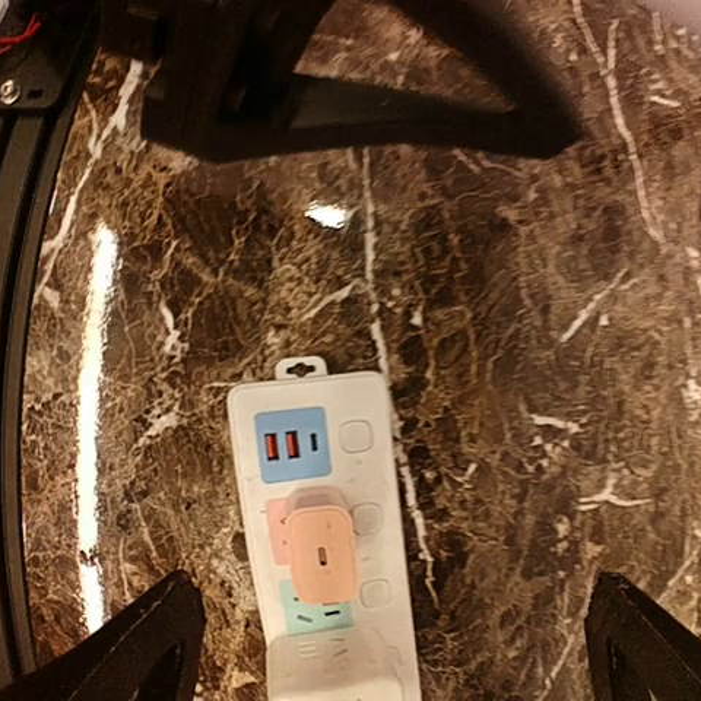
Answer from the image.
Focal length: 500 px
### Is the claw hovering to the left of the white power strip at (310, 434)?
no

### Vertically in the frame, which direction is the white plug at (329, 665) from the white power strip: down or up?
down

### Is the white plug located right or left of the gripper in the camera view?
left

